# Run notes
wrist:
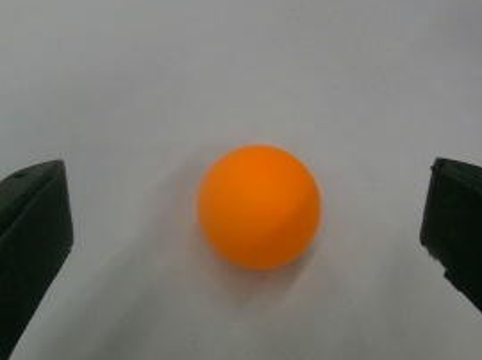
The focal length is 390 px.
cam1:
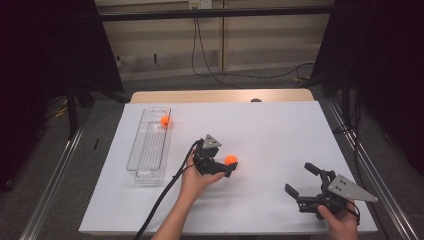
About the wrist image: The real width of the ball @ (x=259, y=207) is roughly 3.7 cm.
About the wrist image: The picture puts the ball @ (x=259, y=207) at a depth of 11.0 cm.
